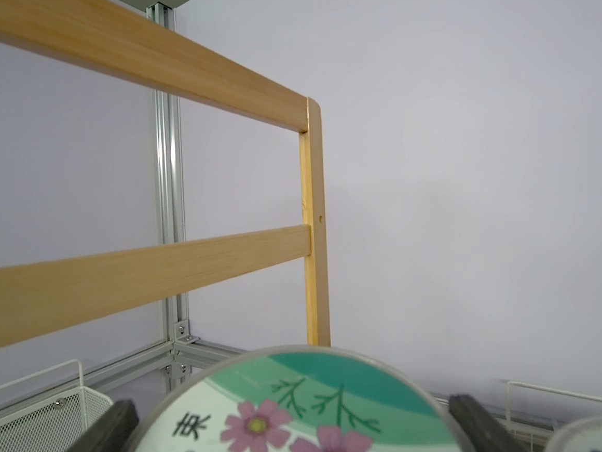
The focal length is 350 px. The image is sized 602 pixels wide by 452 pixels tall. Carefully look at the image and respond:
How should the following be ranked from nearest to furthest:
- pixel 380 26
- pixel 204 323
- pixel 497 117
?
1. pixel 497 117
2. pixel 380 26
3. pixel 204 323

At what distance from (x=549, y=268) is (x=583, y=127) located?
12.4 centimetres

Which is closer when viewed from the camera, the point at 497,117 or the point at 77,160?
the point at 497,117

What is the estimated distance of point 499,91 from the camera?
0.35 metres

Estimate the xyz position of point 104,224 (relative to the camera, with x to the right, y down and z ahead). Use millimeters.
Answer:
(-294, -2, 512)

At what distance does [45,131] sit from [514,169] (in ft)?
1.83

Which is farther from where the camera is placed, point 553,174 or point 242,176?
point 242,176

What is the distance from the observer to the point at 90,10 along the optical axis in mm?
109

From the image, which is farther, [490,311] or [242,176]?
[242,176]

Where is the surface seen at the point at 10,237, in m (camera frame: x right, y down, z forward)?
(-0.352, 0.013, 0.411)

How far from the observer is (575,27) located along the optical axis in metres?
0.32

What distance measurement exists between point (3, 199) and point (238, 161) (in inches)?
11.62

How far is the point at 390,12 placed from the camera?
0.40 metres

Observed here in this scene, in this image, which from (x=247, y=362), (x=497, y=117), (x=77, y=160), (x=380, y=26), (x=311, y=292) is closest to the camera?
(x=247, y=362)

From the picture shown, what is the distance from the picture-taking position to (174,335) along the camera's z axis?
0.59m

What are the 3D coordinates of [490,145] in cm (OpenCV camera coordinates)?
(19.2, -7.7, 36.0)

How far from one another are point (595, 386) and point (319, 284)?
0.956 ft

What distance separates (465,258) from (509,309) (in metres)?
0.06

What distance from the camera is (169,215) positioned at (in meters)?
0.59

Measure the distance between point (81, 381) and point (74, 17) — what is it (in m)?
0.48

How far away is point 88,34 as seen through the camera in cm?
10.9

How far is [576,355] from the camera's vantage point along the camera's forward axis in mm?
338

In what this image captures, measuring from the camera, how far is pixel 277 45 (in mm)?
480
